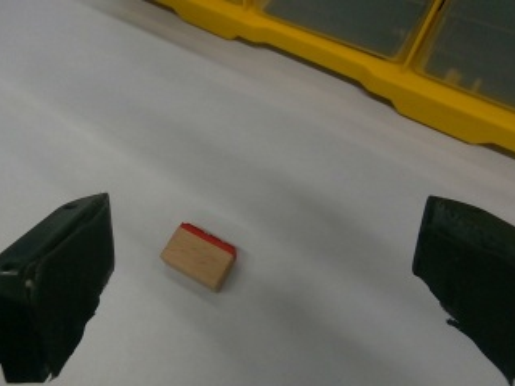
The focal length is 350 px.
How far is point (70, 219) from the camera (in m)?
0.074
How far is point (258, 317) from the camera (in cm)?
18.7
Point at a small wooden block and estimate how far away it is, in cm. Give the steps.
Position in the image: (198, 254)
Edges: (171, 239), (228, 271)
Size in the image = √((228 − 171)² + (271 − 239)²) = 65 px
Actual size ≈ 3.6 cm
Distance = focal length × actual size ÷ size in the image = 350 × 3.6 ÷ 65 = 19.4 cm
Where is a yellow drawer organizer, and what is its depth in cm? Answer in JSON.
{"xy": [464, 60], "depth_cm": 19.7}
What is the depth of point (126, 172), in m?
0.234
